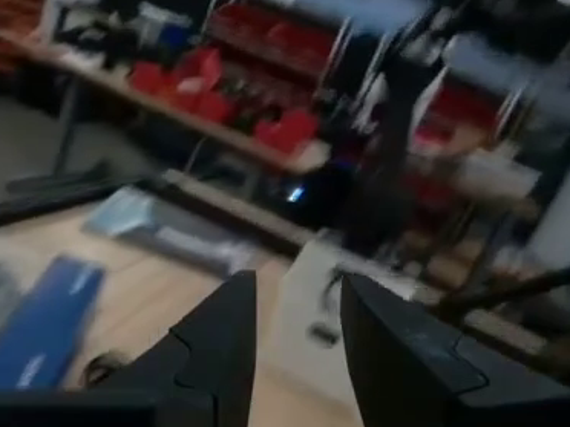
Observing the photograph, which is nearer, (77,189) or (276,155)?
(77,189)

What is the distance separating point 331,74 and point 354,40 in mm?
290

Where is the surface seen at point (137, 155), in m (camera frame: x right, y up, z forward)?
(-0.952, 0.374, 3.139)

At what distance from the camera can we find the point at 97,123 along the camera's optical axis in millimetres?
3901

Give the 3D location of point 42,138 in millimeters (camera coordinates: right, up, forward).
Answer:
(-1763, 544, 3496)

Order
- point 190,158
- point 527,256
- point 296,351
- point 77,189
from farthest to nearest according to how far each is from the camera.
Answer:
1. point 527,256
2. point 190,158
3. point 77,189
4. point 296,351

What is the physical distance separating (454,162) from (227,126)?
1.021 meters

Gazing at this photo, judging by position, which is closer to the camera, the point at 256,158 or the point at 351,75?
the point at 256,158

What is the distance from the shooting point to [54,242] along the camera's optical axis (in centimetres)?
53.1

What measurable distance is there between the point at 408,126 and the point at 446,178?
5.141 ft

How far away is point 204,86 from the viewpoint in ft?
7.190

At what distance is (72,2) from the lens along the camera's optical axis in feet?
13.802

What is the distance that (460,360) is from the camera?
0.068 metres

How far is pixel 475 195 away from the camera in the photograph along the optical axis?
2.217 m

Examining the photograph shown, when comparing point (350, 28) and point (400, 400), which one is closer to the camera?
point (400, 400)

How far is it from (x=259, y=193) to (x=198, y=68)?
2.201 feet

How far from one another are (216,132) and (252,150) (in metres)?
0.174

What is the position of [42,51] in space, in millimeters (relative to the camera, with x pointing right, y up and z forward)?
(-1187, 793, 2349)

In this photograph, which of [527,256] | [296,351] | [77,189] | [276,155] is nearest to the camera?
[296,351]

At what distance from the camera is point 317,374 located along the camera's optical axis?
457 millimetres

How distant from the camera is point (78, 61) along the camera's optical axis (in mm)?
2386

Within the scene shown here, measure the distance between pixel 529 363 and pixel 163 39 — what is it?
391.9cm

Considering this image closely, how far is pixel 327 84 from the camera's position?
12.376ft
